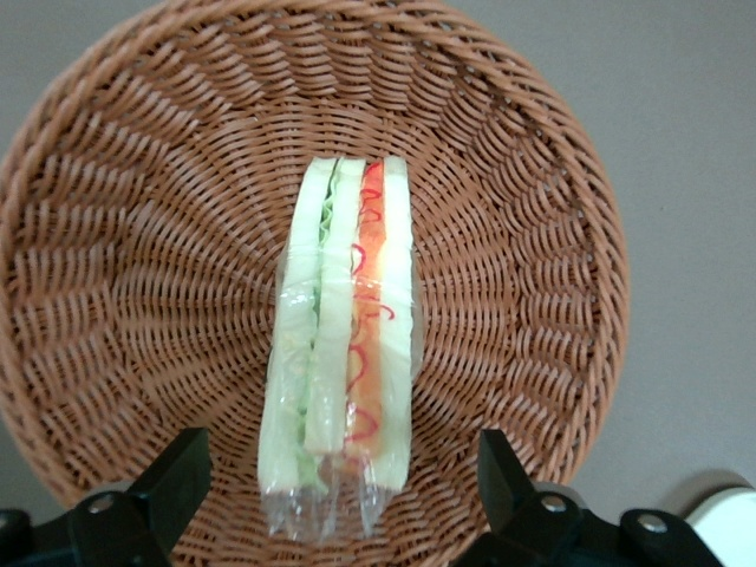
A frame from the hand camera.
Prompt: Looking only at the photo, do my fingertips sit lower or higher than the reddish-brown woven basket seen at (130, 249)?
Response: lower

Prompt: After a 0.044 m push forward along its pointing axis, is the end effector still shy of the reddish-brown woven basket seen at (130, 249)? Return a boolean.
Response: true

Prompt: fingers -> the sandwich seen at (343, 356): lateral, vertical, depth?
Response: left by 0.001 m, then up by 0.030 m, then back by 0.001 m

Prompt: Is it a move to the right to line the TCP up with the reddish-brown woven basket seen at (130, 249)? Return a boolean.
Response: false

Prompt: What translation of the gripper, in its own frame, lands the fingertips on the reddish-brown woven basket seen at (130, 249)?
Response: left by 0.120 m, then up by 0.060 m, then forward by 0.089 m

